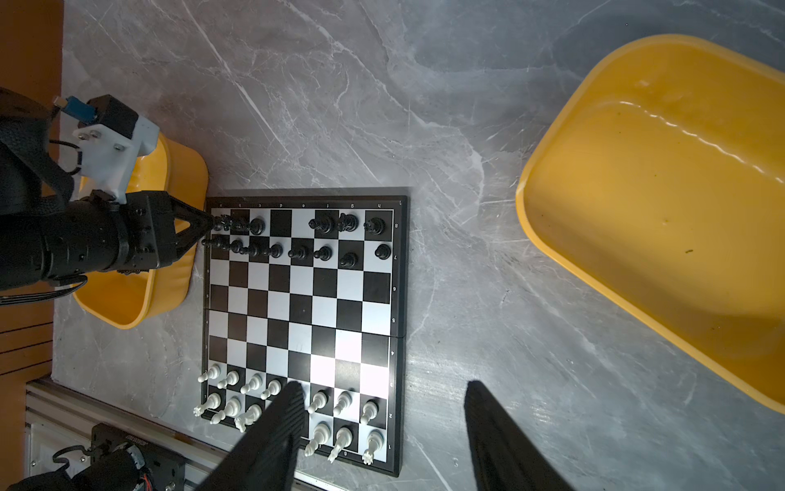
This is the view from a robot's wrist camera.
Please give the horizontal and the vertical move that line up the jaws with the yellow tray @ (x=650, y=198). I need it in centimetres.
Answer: right: 24 / up: 1
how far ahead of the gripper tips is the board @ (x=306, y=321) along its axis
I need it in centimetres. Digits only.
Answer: 19
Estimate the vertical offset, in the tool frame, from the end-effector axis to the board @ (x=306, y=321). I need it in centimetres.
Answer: down: 14
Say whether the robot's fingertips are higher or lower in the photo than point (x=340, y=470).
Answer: Higher
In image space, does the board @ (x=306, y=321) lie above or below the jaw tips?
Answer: Above
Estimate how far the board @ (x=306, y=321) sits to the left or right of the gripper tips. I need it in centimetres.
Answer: left: 9
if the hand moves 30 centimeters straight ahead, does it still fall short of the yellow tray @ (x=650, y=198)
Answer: No
